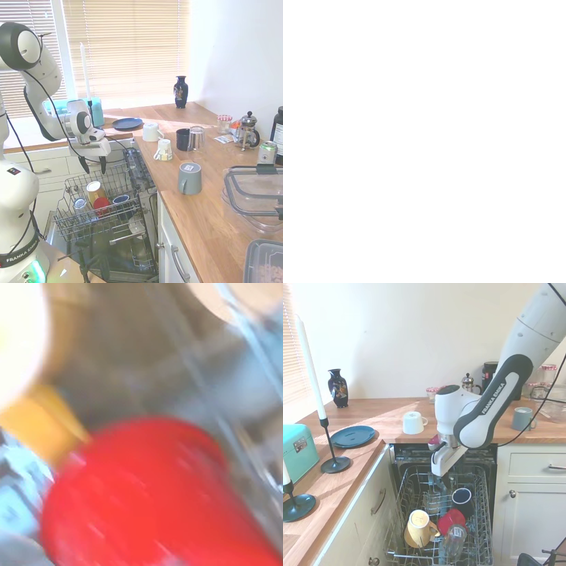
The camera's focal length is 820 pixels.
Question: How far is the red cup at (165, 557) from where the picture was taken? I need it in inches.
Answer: 12.1 inches, roughly.

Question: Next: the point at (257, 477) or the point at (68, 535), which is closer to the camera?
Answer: The point at (68, 535).

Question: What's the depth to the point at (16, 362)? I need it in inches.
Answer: Depth: 11.8 inches.

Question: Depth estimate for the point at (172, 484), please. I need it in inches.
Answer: It's 13.0 inches away.

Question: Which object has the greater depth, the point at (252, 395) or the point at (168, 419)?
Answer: The point at (252, 395) is the farther one.

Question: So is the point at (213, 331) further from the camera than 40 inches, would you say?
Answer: no

